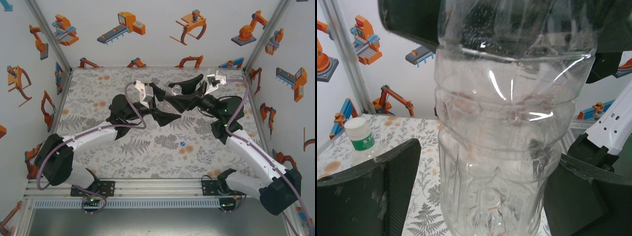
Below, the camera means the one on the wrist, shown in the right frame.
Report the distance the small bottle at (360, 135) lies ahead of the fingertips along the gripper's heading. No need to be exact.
128 millimeters.

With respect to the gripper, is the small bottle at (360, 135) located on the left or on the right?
Left.

